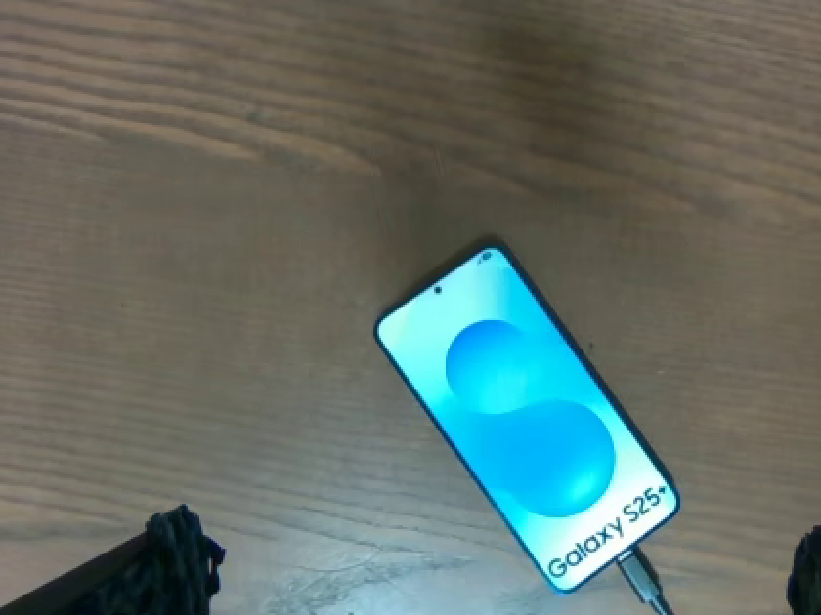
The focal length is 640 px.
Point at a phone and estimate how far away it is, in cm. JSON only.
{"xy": [520, 405], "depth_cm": 29.9}
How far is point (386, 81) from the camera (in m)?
0.318
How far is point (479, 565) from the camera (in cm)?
30.0
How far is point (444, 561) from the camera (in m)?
0.299
